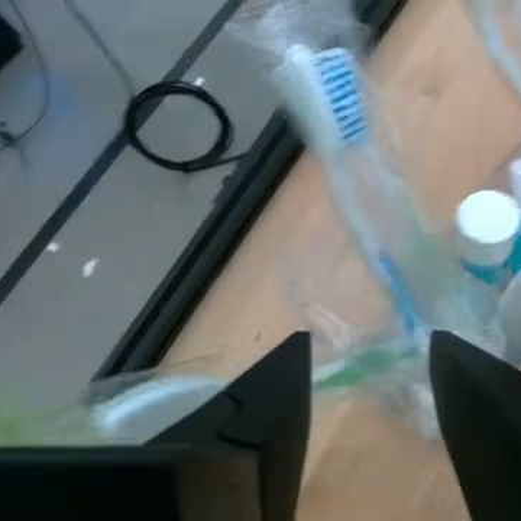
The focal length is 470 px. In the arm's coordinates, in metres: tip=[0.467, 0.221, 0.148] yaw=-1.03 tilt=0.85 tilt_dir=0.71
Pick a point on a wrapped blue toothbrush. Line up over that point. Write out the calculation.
Wrapped blue toothbrush: at (350, 190)
Going straight down, the gripper lands at: (402, 433)
Gap right in the picture ≈ -0.004 m
Gap up in the picture ≈ 0.053 m
Picture right, in the arm's axes = (cos(yaw), sin(yaw)) = (cos(-1.03), sin(-1.03)) = (0.515, -0.857)
Picture up, in the arm's axes = (-sin(yaw), cos(yaw)) = (0.857, 0.515)
Move = gap right * picture right + gap up * picture up = -0.004 * (0.515, -0.857) + 0.053 * (0.857, 0.515) = (0.043, 0.031) m
New position = tip + move = (0.467, 0.221) + (0.043, 0.031) = (0.510, 0.252) m
Length of the move = sqrt(0.043^2 + 0.031^2) = 0.053 m
Lined up to begin with (within 0.02 m)? 0.053 >= 0.02, so no
